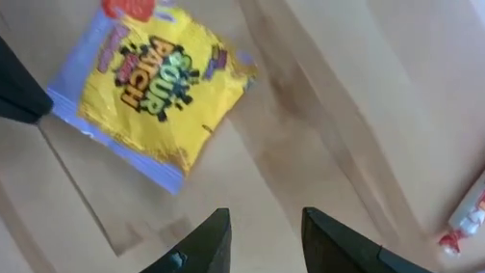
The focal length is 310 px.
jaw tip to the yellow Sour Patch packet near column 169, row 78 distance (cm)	8.8
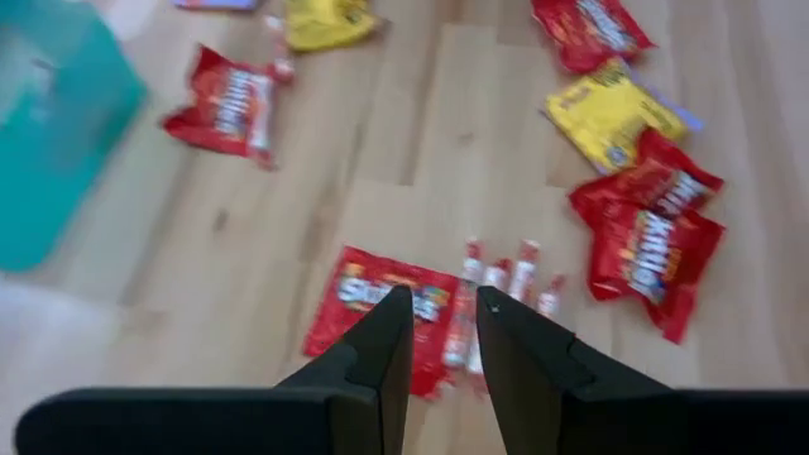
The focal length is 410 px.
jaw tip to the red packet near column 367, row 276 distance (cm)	14.6
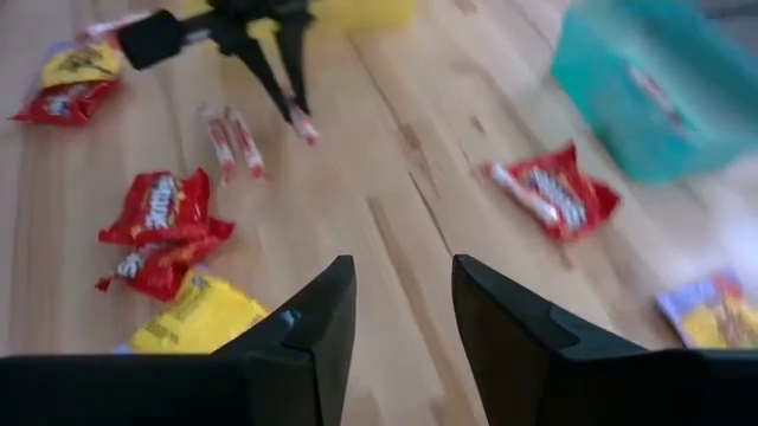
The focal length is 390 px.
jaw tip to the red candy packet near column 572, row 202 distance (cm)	24.6
